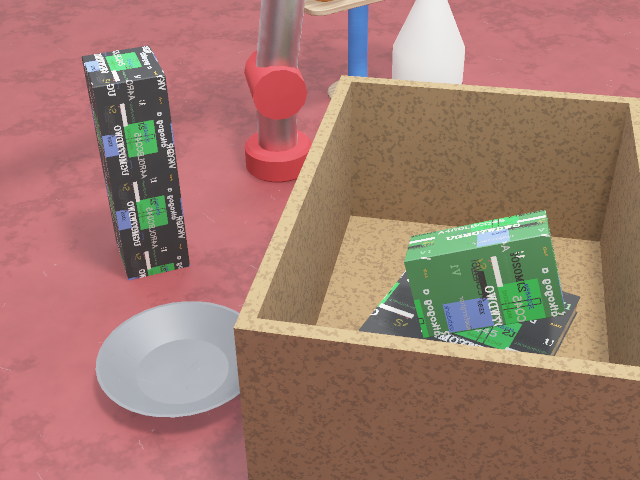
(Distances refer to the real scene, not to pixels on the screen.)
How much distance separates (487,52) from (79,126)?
24.46 inches

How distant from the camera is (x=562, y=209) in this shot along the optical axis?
94.9 cm

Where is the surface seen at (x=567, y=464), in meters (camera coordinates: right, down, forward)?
(0.173, 0.157, 0.619)

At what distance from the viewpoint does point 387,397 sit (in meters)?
0.617

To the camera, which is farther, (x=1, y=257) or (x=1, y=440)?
(x=1, y=257)

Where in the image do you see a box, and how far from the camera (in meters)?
[138, 159], 0.850 meters

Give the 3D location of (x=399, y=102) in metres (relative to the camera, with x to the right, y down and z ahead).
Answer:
(0.082, -0.142, 0.914)

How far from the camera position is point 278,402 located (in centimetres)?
64.3

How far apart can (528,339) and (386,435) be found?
227mm

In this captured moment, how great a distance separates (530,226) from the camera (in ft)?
2.498

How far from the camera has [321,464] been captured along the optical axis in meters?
0.674

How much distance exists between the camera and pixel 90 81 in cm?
80.8

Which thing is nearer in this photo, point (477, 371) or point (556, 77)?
point (477, 371)

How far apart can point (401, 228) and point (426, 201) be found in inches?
1.62

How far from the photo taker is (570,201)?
941 mm

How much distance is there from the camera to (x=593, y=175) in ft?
3.010

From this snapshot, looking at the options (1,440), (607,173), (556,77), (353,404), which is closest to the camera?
(353,404)

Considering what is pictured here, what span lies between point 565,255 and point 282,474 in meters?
0.419
